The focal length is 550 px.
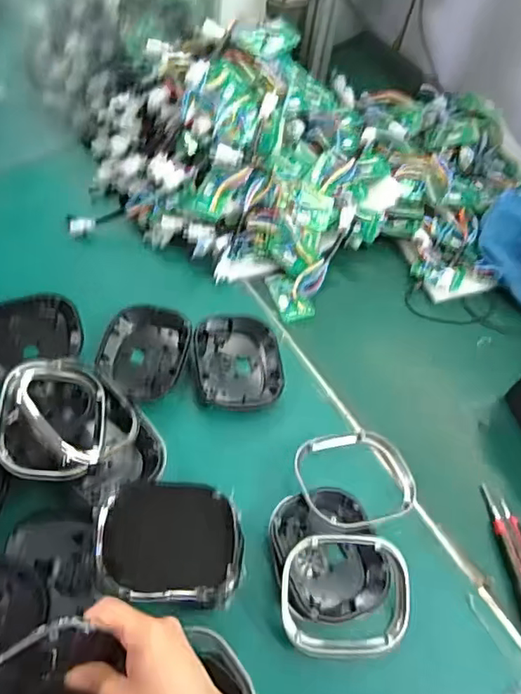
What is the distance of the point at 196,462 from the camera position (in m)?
0.682

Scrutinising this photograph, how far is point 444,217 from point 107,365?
56.5 centimetres

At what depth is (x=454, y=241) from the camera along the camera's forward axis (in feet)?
2.883

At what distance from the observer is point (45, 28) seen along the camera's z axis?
93.9cm

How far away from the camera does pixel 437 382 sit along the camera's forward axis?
882mm

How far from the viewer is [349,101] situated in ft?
3.204

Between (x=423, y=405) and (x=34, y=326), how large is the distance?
0.601 metres

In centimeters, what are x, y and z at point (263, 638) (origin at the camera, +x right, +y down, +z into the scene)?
(0.3, 31.5, 58.7)

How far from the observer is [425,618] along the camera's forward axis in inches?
24.34

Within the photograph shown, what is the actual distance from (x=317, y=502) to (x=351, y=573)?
0.287ft

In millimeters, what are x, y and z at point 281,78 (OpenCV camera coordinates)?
(28, -379, 800)

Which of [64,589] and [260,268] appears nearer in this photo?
[64,589]

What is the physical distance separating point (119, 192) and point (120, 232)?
0.216 ft

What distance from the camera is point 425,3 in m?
1.068

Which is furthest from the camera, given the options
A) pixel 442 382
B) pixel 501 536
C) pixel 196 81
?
pixel 442 382

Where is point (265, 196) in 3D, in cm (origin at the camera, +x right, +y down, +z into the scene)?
(0.6, -21.9, 81.9)

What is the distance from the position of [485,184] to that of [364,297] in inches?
11.96

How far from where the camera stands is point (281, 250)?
2.712ft

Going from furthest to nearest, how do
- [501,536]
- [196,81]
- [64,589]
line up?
[196,81], [501,536], [64,589]

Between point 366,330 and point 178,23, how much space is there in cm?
62.2

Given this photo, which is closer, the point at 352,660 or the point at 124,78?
the point at 352,660

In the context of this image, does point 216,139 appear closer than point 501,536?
No

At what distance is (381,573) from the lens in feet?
2.056
